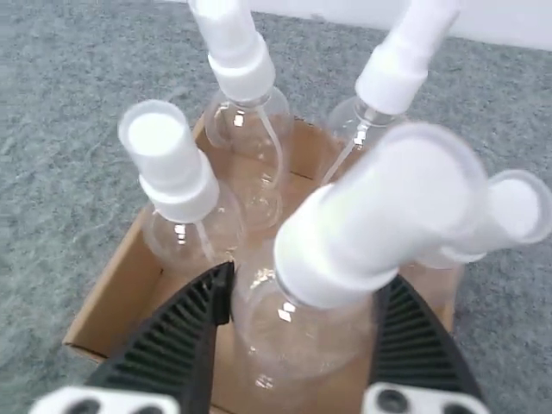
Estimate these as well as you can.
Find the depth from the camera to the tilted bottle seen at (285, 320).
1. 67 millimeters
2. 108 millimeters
2.
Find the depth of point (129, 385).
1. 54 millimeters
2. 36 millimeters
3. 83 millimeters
3.
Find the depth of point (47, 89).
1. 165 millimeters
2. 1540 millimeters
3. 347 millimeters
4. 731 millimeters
3.
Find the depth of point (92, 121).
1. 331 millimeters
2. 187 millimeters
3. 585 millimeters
1.
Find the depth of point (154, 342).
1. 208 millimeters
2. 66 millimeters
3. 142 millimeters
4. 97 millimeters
4.
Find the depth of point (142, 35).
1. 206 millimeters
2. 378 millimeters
2.
